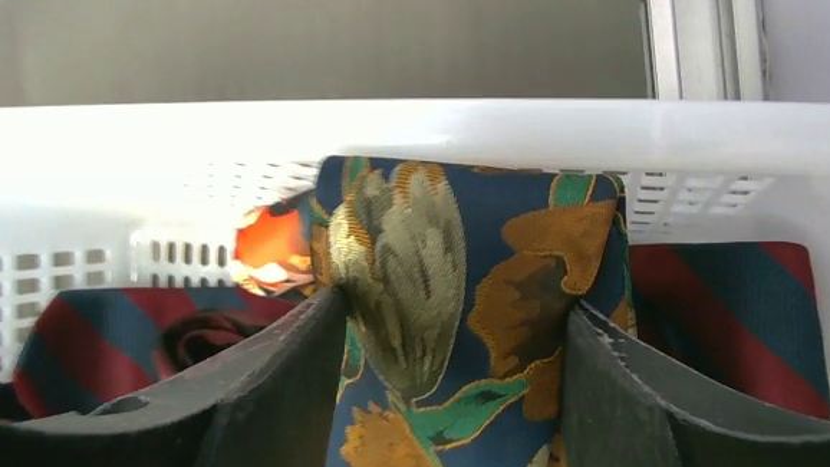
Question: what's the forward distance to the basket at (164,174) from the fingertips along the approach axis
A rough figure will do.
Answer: About 5 cm.

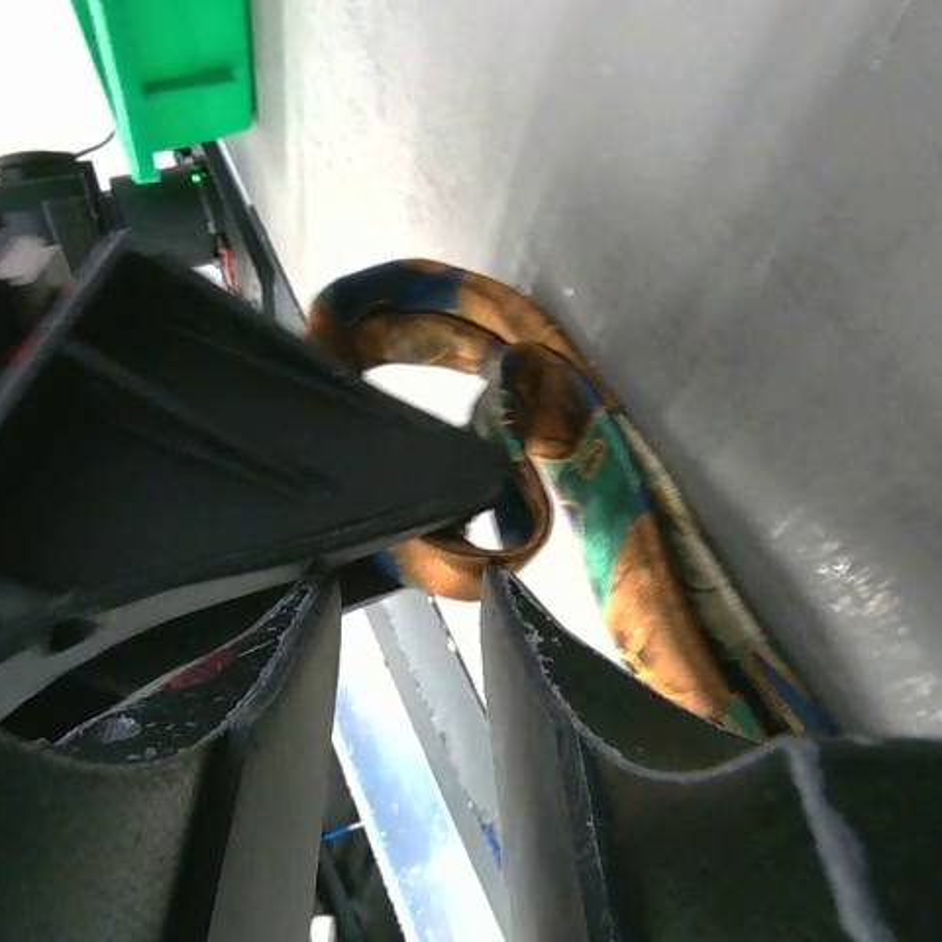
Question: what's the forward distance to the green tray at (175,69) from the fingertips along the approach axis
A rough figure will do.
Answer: About 26 cm.

